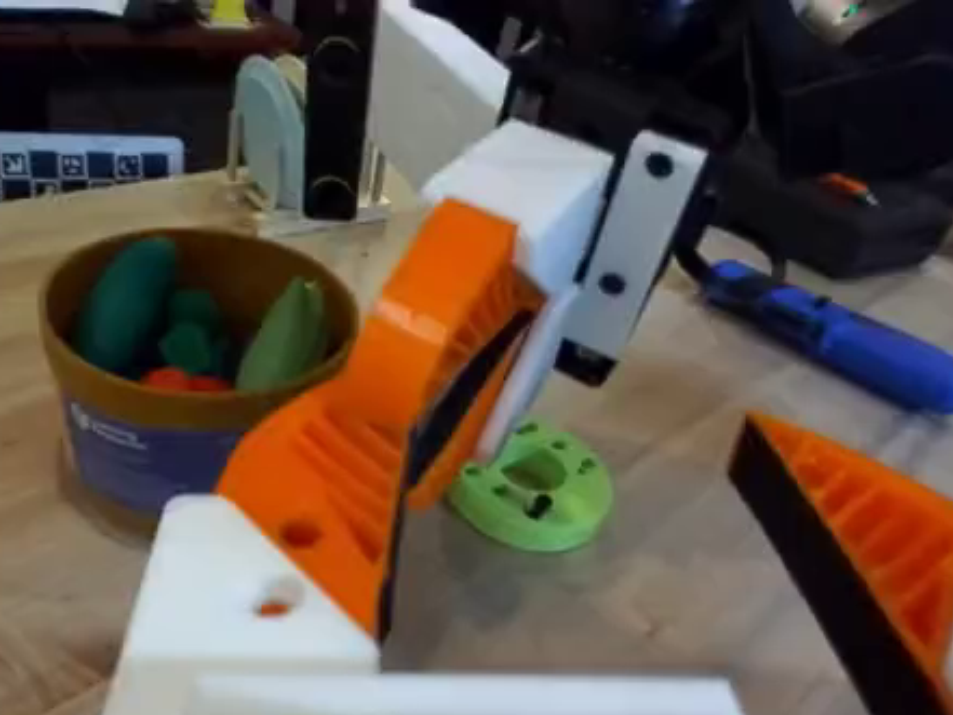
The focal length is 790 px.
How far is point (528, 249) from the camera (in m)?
0.177
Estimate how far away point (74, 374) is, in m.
0.303
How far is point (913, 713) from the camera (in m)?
0.106
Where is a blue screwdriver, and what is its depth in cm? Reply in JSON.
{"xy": [839, 344], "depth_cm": 57.6}
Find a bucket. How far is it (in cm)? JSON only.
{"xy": [124, 441], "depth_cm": 30.7}
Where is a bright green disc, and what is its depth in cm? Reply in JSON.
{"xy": [530, 487], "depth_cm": 41.7}
